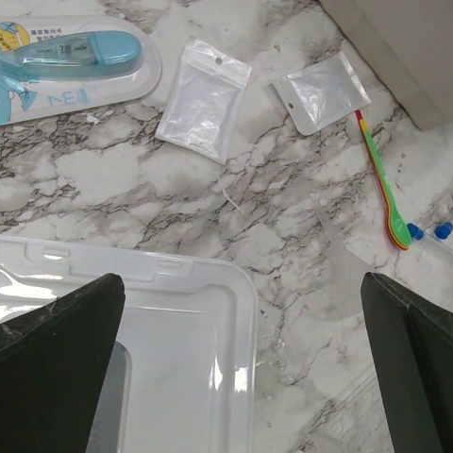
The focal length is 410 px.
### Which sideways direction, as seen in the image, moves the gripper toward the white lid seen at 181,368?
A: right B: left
B

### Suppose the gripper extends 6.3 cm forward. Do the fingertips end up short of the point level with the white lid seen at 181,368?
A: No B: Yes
A

